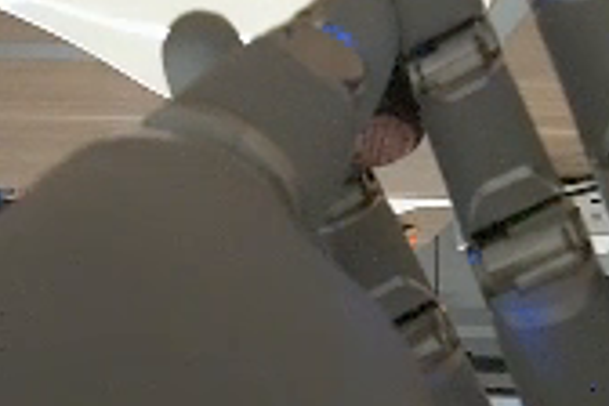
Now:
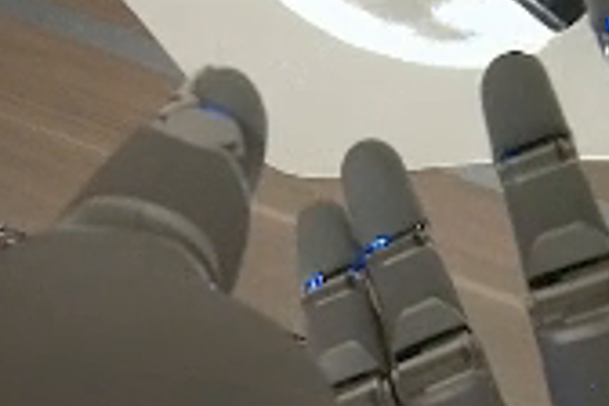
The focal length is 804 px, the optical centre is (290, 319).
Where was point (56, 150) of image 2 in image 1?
[22, 126]
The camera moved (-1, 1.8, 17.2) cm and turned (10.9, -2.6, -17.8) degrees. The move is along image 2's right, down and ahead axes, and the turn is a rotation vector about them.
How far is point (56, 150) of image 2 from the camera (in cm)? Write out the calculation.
In image 1: (22, 126)
Lens distortion: small, but non-square pixels can throw off triangulation
Estimated depth ≈ 43.0 cm
